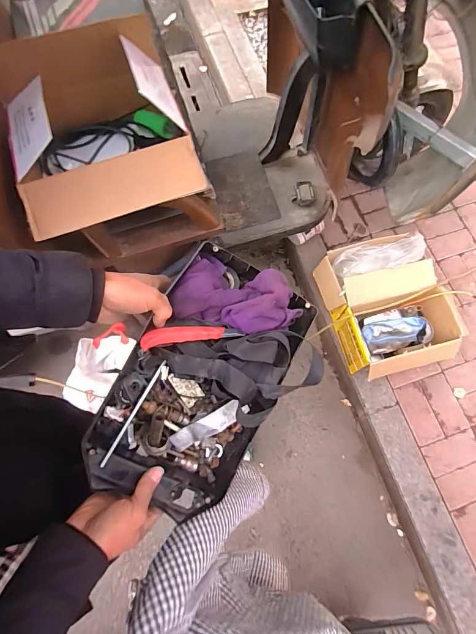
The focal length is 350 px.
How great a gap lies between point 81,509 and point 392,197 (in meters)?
1.18

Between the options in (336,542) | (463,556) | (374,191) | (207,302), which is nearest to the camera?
(207,302)

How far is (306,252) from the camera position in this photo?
137.3 centimetres

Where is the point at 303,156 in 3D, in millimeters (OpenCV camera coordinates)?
(233, -569, 1219)

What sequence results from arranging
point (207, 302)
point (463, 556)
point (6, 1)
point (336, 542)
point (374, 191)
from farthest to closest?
point (374, 191) > point (336, 542) > point (463, 556) > point (6, 1) > point (207, 302)

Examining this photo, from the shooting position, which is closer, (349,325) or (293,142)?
(349,325)

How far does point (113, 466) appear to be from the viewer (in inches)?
19.10

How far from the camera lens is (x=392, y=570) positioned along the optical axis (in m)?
1.16

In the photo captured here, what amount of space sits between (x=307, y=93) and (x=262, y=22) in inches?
47.40

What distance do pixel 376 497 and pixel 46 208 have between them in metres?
1.32

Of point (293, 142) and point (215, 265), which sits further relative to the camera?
point (293, 142)

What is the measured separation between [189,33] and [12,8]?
1355mm

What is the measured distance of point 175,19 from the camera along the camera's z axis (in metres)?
1.97

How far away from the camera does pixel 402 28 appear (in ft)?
2.69

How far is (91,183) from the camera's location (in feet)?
2.01

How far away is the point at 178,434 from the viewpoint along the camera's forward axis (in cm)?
52.8

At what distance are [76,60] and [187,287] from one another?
51.1 cm

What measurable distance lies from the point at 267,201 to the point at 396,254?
46.0cm

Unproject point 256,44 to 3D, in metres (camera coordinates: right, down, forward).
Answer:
(0.102, -1.438, 1.804)

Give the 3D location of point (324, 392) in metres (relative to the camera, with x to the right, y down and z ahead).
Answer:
(0.335, 0.286, 1.346)

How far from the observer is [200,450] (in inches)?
22.24

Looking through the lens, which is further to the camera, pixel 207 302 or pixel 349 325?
pixel 349 325

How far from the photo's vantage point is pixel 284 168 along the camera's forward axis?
4.008ft
